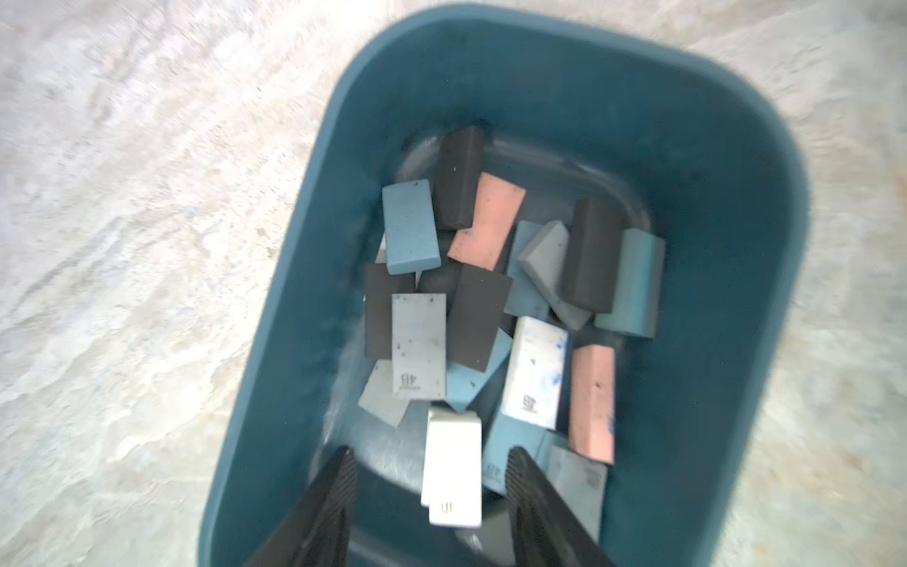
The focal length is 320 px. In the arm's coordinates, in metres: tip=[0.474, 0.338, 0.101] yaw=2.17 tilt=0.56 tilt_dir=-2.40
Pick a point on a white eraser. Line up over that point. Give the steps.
White eraser: pixel (454, 471)
Going straight down, the gripper lands at: (446, 405)
Offset right in the picture ≈ 0.005 m
Offset up in the picture ≈ -0.025 m
Picture right, in the arm's axes = (cos(yaw), sin(yaw)) = (cos(2.17), sin(2.17)) = (-0.564, 0.826)
Picture up, in the arm's axes = (-sin(yaw), cos(yaw)) = (-0.826, -0.564)
Move = offset right × picture right + offset up × picture up = 0.005 × (-0.564, 0.826) + (-0.025) × (-0.826, -0.564) = (0.018, 0.018) m
New position = tip + move = (0.474, 0.338) + (0.018, 0.018) = (0.492, 0.356) m
Distance to move = √(0.018² + 0.018²) = 0.025 m
Lined up to begin with (within 0.02 m)? 0.025 ≥ 0.02, so no
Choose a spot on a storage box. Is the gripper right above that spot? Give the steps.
Storage box: pixel (736, 245)
Going straight down, the gripper lands at: (446, 405)
Offset right in the picture ≈ 0.107 m
Offset up in the picture ≈ 0.066 m
Picture right, in the arm's axes = (cos(yaw), sin(yaw)) = (cos(2.17), sin(2.17)) = (-0.564, 0.826)
Picture up, in the arm's axes = (-sin(yaw), cos(yaw)) = (-0.826, -0.564)
Move = offset right × picture right + offset up × picture up = 0.107 × (-0.564, 0.826) + 0.066 × (-0.826, -0.564) = (-0.115, 0.051) m
New position = tip + move = (0.474, 0.338) + (-0.115, 0.051) = (0.359, 0.389) m
Distance to move = √((-0.115)² + 0.051²) = 0.126 m
Lined up (within 0.02 m)? 0.126 ≥ 0.02, so no
